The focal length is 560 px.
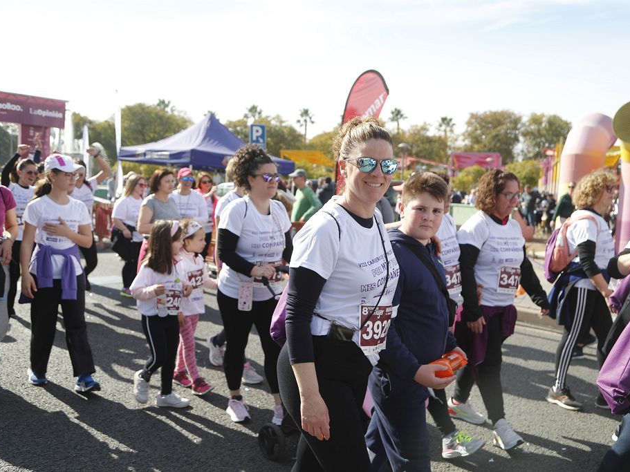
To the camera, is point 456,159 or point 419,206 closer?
point 419,206

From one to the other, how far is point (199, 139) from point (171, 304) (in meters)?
12.1

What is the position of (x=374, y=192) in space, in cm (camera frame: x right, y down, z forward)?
(24, -17, 221)

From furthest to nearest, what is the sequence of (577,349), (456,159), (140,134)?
(140,134) → (456,159) → (577,349)

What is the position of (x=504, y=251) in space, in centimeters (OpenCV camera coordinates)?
(135, 11, 397)

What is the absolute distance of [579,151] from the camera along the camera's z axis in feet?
48.0

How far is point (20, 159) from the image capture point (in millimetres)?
7582

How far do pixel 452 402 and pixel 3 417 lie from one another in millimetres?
3329

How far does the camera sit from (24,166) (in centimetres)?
711

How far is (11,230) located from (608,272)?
15.0 feet

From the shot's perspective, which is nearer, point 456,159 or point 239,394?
point 239,394

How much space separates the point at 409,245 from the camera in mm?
2772

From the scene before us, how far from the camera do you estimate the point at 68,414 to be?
417 centimetres

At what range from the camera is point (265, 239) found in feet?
13.3

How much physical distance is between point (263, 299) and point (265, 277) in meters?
0.21

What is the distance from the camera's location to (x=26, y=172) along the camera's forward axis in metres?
7.08

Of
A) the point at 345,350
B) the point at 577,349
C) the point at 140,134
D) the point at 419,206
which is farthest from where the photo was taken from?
the point at 140,134

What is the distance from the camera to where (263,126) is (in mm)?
11064

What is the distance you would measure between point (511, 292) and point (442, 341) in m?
1.44

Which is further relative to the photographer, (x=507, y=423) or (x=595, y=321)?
(x=595, y=321)

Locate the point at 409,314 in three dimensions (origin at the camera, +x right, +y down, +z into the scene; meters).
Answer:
(0.46, 0.38, 2.72)

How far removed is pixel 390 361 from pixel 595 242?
262 cm

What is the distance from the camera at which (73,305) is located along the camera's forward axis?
15.0 feet
